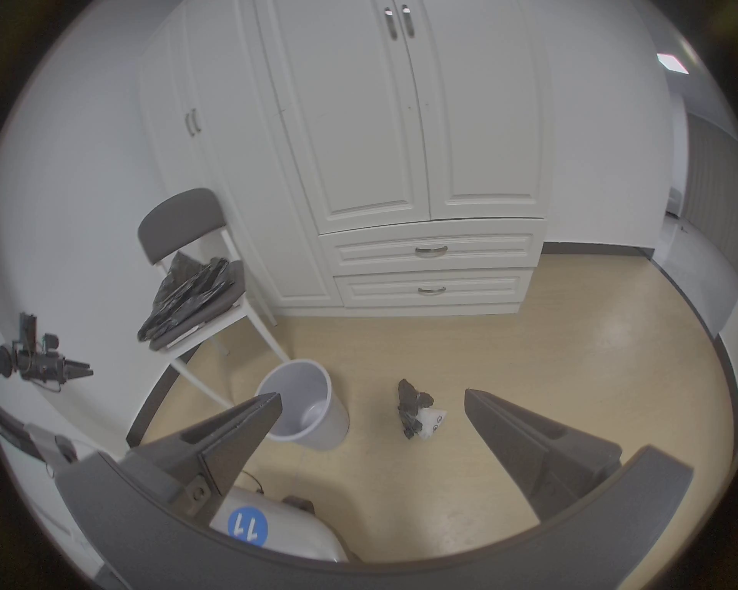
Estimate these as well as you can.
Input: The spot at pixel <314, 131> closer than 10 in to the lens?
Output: No
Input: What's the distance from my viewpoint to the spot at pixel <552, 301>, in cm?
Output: 76.5 cm
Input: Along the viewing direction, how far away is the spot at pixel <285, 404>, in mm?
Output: 556 mm
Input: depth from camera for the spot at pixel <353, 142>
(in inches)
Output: 19.3 in
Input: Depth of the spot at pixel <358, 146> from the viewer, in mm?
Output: 497 mm
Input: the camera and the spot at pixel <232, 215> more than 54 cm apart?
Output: Yes
